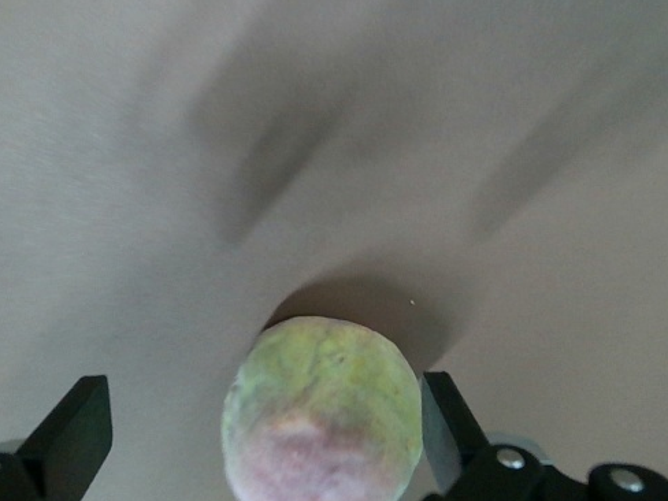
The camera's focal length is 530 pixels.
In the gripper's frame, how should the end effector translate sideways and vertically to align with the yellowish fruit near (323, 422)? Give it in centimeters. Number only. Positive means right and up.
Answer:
(1.9, -2.3)
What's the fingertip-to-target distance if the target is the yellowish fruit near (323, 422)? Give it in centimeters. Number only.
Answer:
3.5
